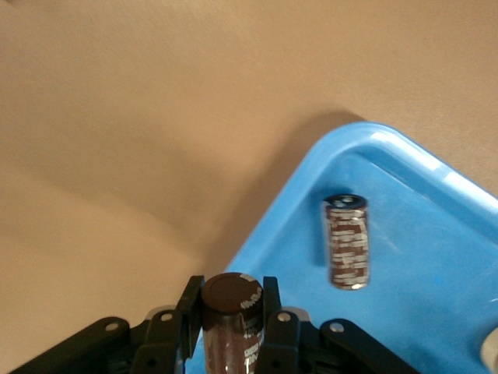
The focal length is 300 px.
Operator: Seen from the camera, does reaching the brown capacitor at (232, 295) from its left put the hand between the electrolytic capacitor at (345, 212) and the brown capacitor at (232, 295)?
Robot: No
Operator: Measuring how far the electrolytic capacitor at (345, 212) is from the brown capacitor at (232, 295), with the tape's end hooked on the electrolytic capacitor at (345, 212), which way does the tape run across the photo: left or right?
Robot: Left
